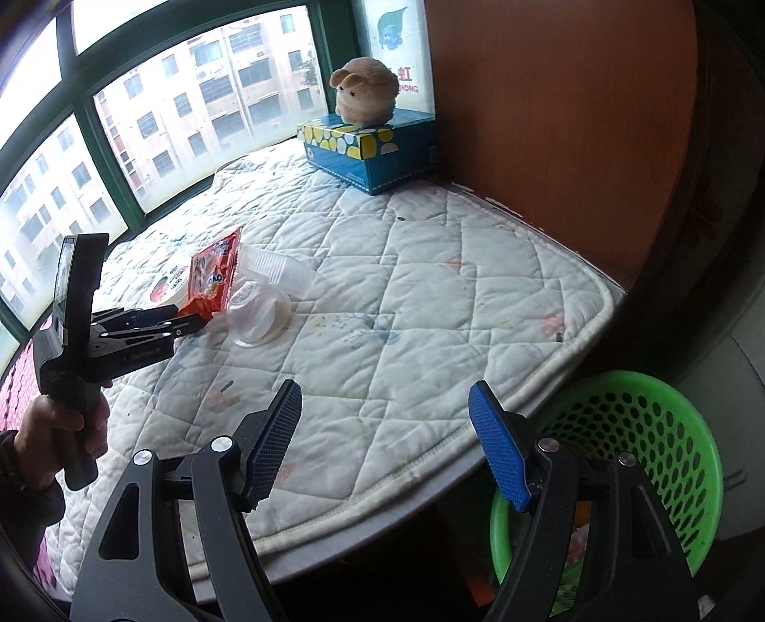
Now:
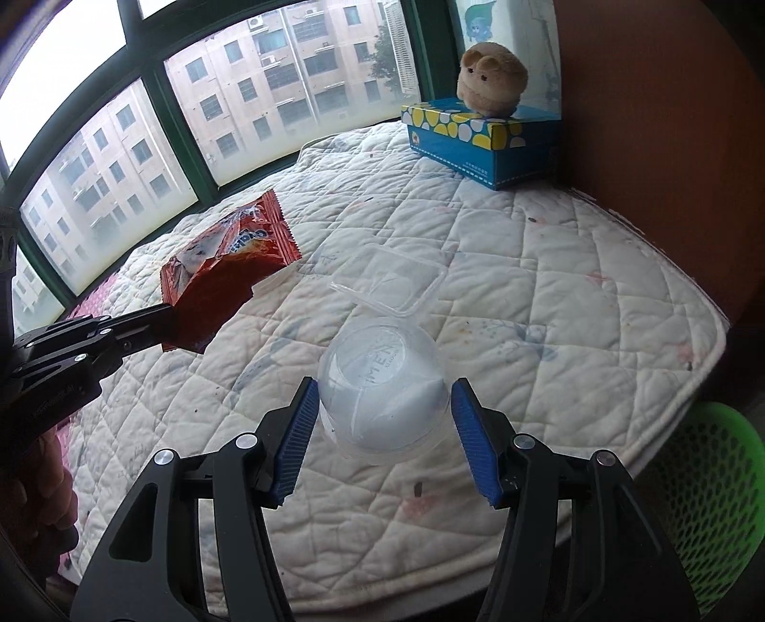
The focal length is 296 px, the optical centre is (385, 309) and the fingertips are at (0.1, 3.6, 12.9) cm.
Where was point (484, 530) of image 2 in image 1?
[333, 494]
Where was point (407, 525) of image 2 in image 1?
[276, 489]
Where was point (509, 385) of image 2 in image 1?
[352, 368]
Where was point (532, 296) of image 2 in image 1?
[385, 288]
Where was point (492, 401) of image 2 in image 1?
[336, 382]
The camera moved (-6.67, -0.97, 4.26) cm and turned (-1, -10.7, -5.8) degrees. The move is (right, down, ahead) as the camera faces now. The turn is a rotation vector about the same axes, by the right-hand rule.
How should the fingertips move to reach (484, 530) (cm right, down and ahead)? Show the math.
In image 1: (333, 494)
Lens distortion: too large to triangulate
Depth ≈ 11.9 cm
Right of the camera ≈ 5.4 cm
Down from the camera ≈ 11.9 cm
Offset = (right, down, depth) - fingertips = (5.4, 11.9, 11.9) - (0.1, 3.6, 12.9) = (5.3, 8.3, -1.0) cm
Would closing now pinch that exact spot? no
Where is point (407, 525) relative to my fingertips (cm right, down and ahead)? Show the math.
In image 1: (276, 489)
Lens distortion: too large to triangulate
Depth ≈ 13.1 cm
Right of the camera ≈ 1.2 cm
Down from the camera ≈ 12.0 cm
Offset = (right, down, depth) - fingertips = (1.2, 12.0, 13.1) - (0.1, 3.6, 12.9) = (1.1, 8.4, 0.2) cm
Would closing now pinch that exact spot? no
